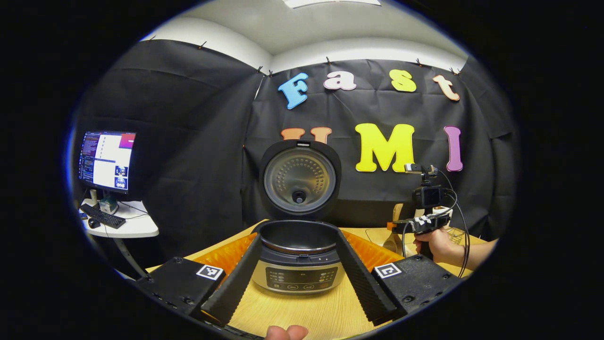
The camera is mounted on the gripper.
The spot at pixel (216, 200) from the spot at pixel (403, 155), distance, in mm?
Straight line: 1091 mm.
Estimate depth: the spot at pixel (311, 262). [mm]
Looks like 179 mm.
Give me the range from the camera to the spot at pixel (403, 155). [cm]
The camera is 60.9 cm from the spot at pixel (403, 155).
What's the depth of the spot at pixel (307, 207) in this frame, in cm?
39.5 cm or so.
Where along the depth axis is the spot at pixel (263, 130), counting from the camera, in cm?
It's about 97.6 cm away.
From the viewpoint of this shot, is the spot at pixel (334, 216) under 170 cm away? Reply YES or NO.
YES.
